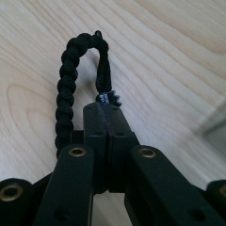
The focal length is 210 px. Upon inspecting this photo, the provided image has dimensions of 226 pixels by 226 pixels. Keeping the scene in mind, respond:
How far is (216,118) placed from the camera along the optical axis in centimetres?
12.8

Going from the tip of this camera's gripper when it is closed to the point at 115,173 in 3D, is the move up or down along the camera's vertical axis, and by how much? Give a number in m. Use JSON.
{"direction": "down", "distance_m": 0.017}

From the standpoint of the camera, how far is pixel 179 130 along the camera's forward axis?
122 millimetres

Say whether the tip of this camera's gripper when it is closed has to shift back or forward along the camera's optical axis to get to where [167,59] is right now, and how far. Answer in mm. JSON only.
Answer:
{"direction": "forward", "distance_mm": 28}

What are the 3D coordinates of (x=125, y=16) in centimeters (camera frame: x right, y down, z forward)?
(0.9, -7.0, 15.1)

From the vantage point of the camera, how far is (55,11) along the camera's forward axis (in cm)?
14.6

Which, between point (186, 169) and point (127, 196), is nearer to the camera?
point (127, 196)

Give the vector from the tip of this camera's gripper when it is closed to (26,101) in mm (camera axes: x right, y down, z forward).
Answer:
(-44, -14, 5)

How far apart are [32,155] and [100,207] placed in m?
0.044

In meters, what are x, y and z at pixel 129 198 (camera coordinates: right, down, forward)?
(0.006, 0.031, 0.076)

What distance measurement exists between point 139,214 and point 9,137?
0.080 metres

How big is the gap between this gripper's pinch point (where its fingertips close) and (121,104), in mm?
19

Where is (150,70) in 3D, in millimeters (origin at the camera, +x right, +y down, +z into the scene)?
(23, -27, 136)

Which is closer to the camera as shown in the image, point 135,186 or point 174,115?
point 135,186

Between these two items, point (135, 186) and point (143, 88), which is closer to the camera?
point (135, 186)

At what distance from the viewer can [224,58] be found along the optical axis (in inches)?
5.73

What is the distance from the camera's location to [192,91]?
133 millimetres

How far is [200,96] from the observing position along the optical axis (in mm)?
132

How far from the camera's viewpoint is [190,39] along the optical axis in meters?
0.149

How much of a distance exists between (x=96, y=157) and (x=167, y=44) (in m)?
0.101

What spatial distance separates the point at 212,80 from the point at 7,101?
0.417 feet

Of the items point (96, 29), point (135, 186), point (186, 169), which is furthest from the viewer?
point (96, 29)

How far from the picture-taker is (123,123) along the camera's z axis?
0.279ft

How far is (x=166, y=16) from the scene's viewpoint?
15.5cm

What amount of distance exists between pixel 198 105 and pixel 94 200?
0.265 ft

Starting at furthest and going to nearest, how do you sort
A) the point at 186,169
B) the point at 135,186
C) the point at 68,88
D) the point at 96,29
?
1. the point at 96,29
2. the point at 186,169
3. the point at 68,88
4. the point at 135,186

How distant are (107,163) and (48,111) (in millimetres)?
55
